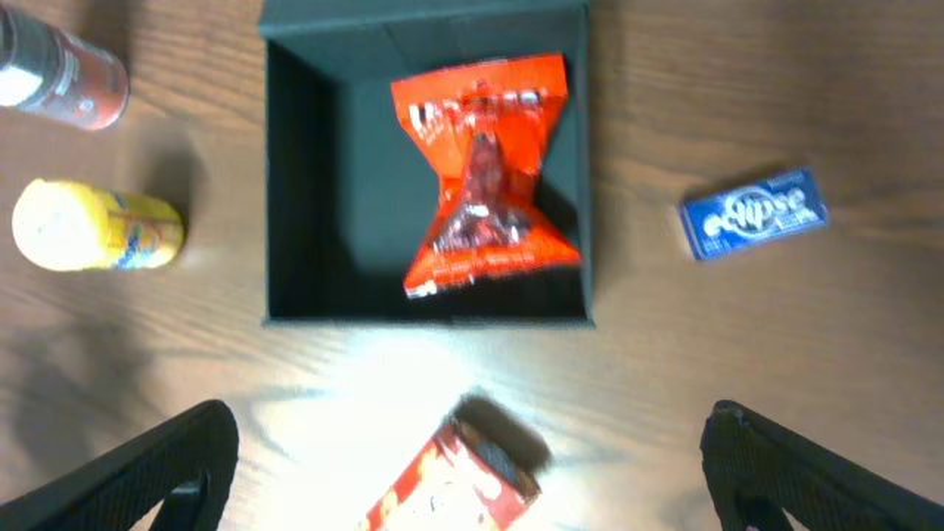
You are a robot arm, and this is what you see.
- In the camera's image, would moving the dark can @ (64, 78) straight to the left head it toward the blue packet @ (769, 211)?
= no
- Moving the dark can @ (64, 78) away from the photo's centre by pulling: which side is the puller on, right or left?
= left
